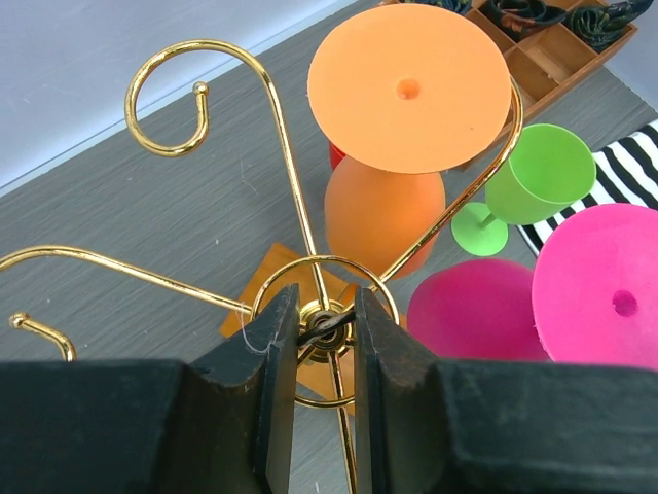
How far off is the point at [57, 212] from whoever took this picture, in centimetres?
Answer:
49.5
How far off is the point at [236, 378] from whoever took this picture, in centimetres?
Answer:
6.7
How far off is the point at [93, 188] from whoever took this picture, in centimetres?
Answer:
50.8
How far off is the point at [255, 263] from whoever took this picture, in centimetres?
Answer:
48.9
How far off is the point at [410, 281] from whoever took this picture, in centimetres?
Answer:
49.2
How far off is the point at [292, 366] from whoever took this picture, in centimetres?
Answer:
12.8
